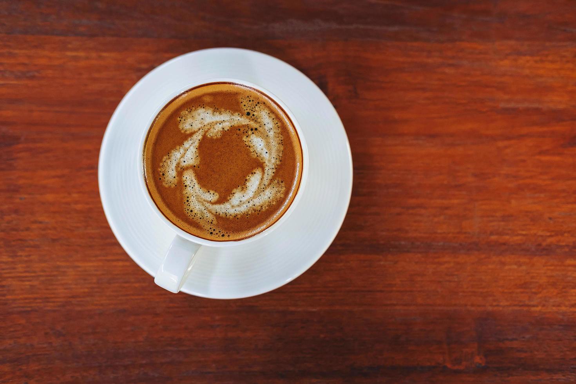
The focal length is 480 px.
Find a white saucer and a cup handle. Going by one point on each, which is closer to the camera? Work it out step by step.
White saucer: at (258, 253), depth: about 29.1 cm
Cup handle: at (176, 264), depth: about 25.1 cm
Compare the depths: 25.1 < 29.1
Closer: cup handle
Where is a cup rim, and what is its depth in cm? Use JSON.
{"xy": [225, 241], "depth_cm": 26.5}
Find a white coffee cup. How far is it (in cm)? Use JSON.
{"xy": [187, 240], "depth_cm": 26.1}
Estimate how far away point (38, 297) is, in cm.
31.7
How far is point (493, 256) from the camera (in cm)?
32.6
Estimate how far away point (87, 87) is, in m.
0.31
